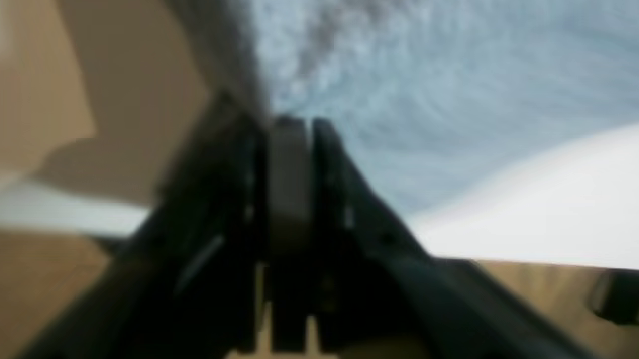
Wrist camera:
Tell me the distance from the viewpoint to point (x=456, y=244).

0.214 m.

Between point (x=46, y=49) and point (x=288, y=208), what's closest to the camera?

Point (x=288, y=208).

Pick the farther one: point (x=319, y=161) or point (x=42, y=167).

Point (x=42, y=167).

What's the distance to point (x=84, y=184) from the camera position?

0.161 m.

